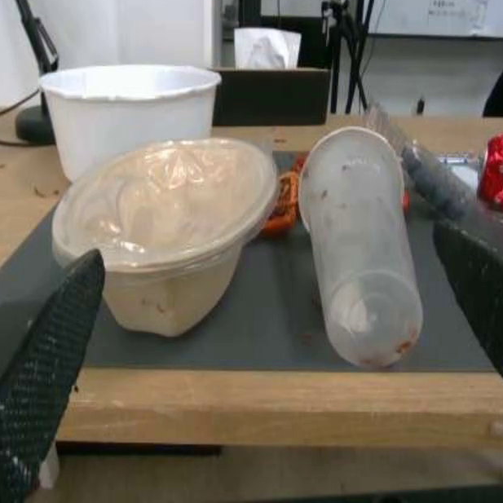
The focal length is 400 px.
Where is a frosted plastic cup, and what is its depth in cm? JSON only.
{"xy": [351, 191], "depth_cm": 27.8}
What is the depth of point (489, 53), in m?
2.680
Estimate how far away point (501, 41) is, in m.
2.508
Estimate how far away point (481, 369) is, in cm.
24.3
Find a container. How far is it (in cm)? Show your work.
Position in the image: (112, 110)
Opposite edges: (54, 128), (216, 85)
Apparent span = sqrt((216 - 54)**2 + (128 - 85)**2) = 168 px
Real span ~ 18.8 cm
Depth = focal length * real span / apparent span = 400 * 18.8 / 168 = 44.8 cm
